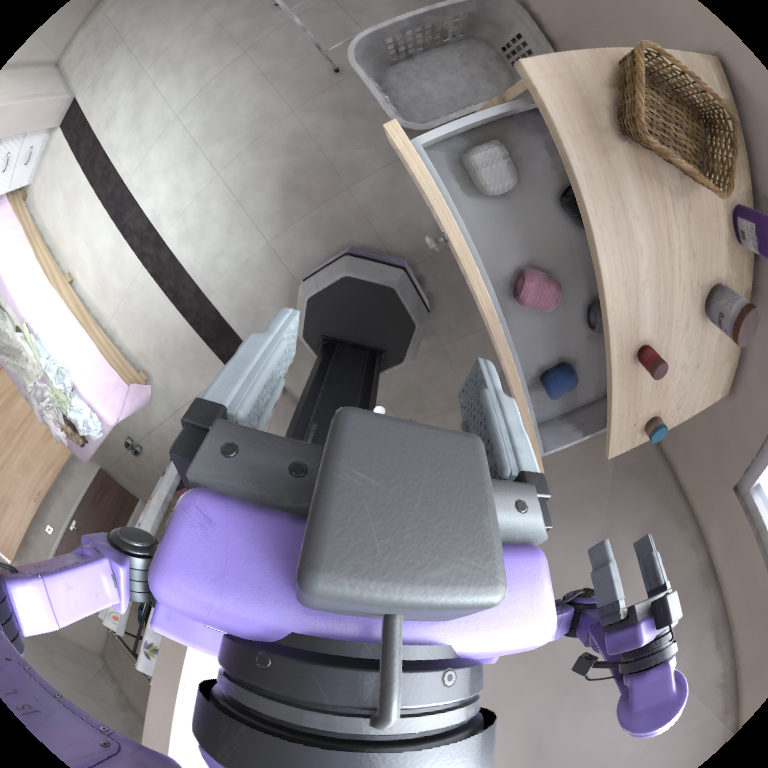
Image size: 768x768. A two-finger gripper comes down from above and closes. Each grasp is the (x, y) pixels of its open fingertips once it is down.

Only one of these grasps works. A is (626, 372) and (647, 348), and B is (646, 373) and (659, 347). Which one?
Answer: B

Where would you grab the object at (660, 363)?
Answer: [[641, 372], [661, 349]]

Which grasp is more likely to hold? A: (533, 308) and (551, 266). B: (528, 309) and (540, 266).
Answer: B

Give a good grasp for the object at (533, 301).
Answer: [[526, 309], [545, 267]]

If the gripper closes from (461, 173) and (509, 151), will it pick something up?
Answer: Yes

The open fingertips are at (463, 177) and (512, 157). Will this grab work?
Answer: Yes

